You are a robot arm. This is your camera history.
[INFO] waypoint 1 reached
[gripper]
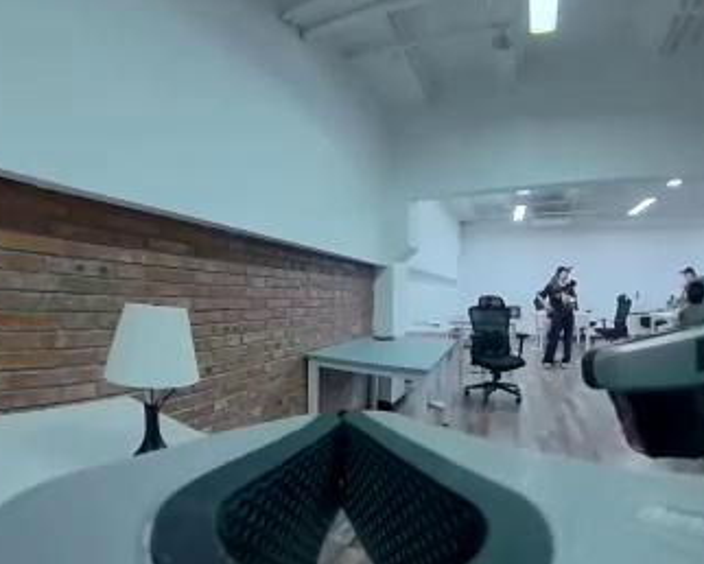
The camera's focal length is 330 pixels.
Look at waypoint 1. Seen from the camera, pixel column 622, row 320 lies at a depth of 5.29 meters.
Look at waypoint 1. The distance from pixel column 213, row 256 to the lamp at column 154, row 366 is 0.90 meters.
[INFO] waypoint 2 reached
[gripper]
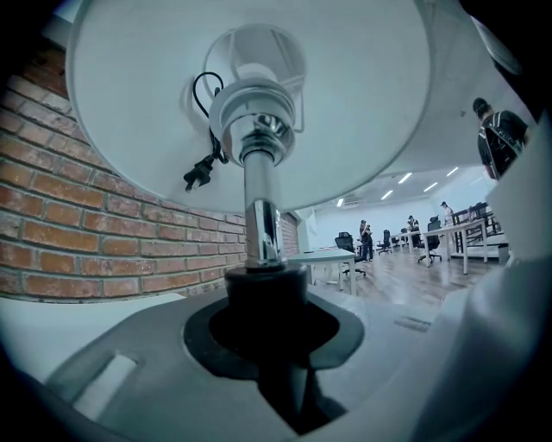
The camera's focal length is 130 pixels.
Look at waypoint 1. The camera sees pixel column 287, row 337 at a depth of 1.98 meters.
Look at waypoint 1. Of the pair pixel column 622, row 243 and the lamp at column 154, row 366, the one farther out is pixel column 622, row 243.
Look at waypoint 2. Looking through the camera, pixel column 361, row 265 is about 3.75 meters away.
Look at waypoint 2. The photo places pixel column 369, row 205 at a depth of 5.44 meters.
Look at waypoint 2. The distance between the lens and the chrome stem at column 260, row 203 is 0.08 meters.
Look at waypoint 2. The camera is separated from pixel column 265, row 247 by 0.07 meters.
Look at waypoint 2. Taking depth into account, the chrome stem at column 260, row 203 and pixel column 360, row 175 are 0.12 meters apart.
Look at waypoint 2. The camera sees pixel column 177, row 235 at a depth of 0.43 meters.
